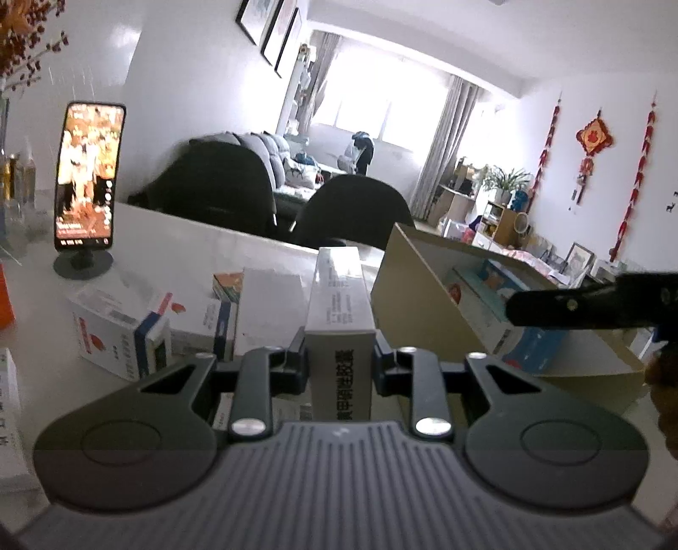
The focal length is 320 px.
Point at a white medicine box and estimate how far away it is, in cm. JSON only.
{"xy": [341, 296], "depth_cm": 14.1}
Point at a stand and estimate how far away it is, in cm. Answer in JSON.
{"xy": [82, 265], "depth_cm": 28.7}
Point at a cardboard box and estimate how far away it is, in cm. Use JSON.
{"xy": [407, 292], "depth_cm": 30.9}
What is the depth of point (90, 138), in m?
0.231
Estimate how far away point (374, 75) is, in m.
3.972
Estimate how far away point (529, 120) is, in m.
3.047
